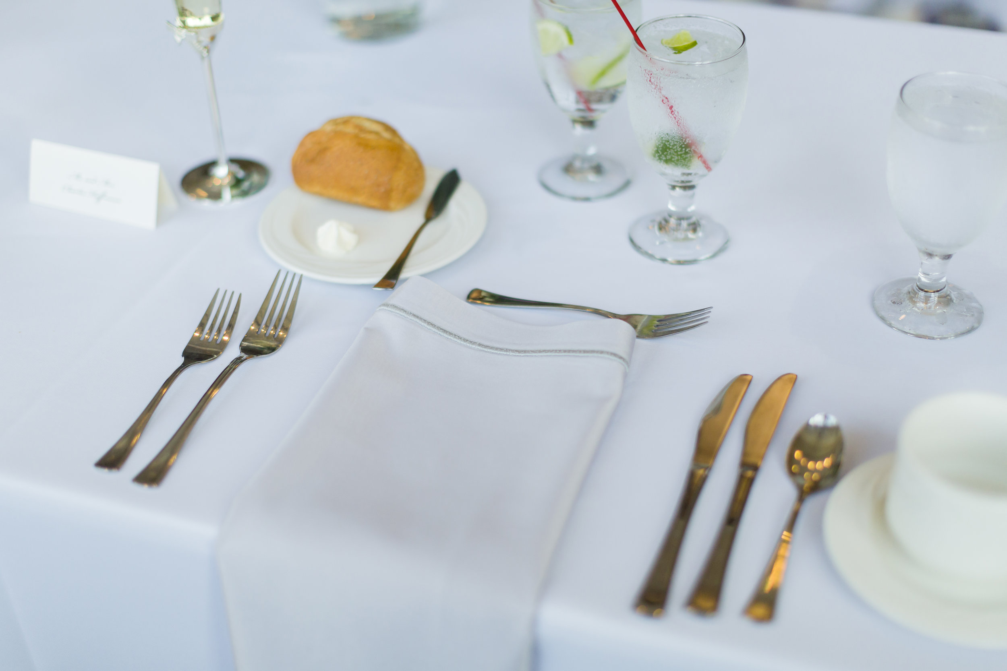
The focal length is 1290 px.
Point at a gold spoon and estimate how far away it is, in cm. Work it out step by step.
Position in the image: (808, 479)
Opposite edges: (757, 620), (830, 414)
Apparent span = √((830 - 757)² + (620 - 414)²) = 219 px
True span ≈ 12.5 cm
Depth = focal length · true span / apparent span = 1290 · 12.5 / 219 = 73.6 cm
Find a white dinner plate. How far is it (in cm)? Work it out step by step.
Position in the image: (373, 234)
Opposite edges: (259, 240), (484, 228)
Apparent span = √((484 - 259)² + (240 - 228)²) = 225 px
True span ≈ 16.7 cm
Depth = focal length · true span / apparent span = 1290 · 16.7 / 225 = 95.7 cm
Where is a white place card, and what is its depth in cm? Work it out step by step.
Position in the image: (99, 184)
Opposite edges: (29, 167), (177, 203)
Apparent span = √((177 - 29)² + (203 - 167)²) = 152 px
True span ≈ 11.8 cm
Depth = focal length · true span / apparent span = 1290 · 11.8 / 152 = 100.1 cm
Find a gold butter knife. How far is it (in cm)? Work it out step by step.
Position in the image: (741, 490)
Opposite edges: (699, 613), (782, 375)
Apparent span = √((782 - 699)² + (613 - 375)²) = 252 px
True span ≈ 14.5 cm
Depth = focal length · true span / apparent span = 1290 · 14.5 / 252 = 74.2 cm
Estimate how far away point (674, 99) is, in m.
0.855
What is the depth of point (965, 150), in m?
0.760
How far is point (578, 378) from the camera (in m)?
0.786
